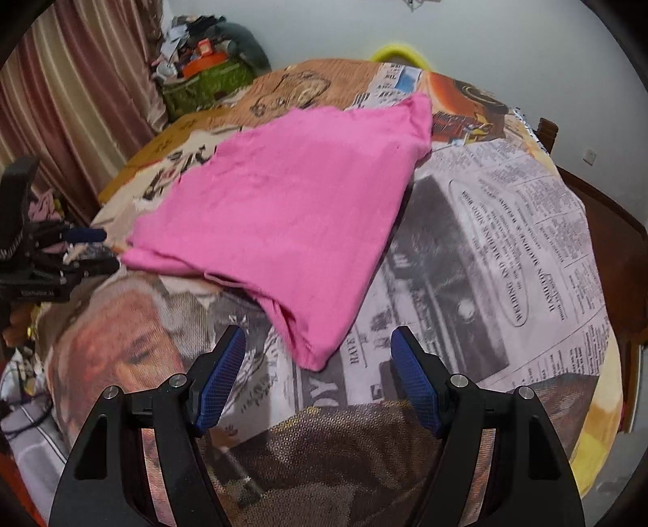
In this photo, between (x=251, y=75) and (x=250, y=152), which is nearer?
(x=250, y=152)

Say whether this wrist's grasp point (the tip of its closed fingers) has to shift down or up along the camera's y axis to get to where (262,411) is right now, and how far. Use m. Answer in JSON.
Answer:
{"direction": "down", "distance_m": 0.038}

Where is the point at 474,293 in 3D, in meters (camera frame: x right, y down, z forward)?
(0.109, 0.016, 0.148)

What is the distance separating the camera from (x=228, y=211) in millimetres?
206

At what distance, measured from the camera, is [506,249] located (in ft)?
0.470

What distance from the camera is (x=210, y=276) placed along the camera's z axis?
0.160 meters

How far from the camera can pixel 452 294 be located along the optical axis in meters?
0.154

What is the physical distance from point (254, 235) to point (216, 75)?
1556 mm

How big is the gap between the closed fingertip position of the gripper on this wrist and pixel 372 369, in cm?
3.7

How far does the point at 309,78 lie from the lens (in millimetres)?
524

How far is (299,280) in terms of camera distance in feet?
0.512

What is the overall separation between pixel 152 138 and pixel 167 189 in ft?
5.128

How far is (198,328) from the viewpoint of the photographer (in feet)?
0.459

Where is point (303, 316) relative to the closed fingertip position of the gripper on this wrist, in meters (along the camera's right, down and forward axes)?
(-0.008, -0.010, 0.011)

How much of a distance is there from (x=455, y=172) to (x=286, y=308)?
0.206 m

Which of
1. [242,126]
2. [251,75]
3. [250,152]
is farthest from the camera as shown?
[251,75]

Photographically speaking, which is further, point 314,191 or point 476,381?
point 314,191

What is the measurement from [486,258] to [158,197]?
0.388 metres

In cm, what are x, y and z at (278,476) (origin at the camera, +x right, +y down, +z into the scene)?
(-1.8, 10.0, 8.9)

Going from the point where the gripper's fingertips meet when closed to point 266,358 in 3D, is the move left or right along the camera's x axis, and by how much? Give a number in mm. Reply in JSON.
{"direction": "left", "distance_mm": 30}

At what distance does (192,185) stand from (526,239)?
1.081 ft

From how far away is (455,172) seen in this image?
20.5cm

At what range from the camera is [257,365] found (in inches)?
5.19

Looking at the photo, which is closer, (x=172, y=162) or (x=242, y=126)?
(x=172, y=162)

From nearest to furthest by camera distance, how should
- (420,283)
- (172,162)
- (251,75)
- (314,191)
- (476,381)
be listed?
(476,381) < (420,283) < (314,191) < (172,162) < (251,75)

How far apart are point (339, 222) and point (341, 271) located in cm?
4.4

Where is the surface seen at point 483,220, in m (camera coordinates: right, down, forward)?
(0.129, -0.038, 0.158)
